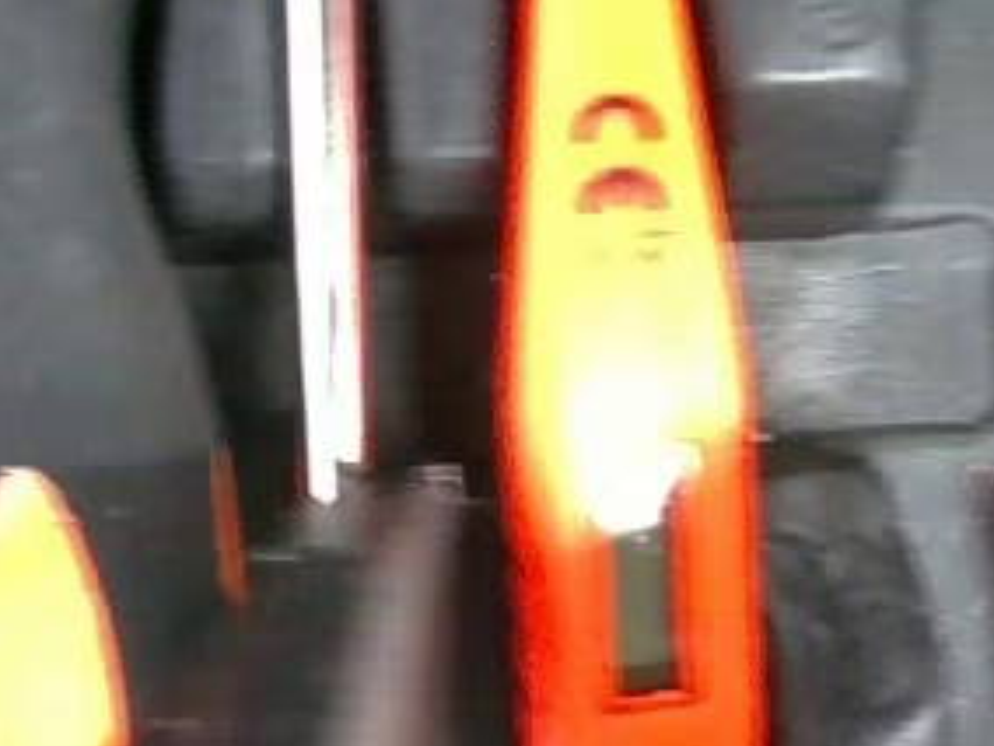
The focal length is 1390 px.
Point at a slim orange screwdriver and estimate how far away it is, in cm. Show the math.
Pixel: (628, 404)
Edges: (501, 384), (749, 375)
Size in pixels = √((749 - 501)² + (384 - 375)²) = 248 px
True size ≈ 1.7 cm
Depth = focal length · true size / size in pixels = 1390 · 1.7 / 248 = 9.5 cm
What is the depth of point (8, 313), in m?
0.09
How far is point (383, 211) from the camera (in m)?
0.10
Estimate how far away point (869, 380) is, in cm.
12.2
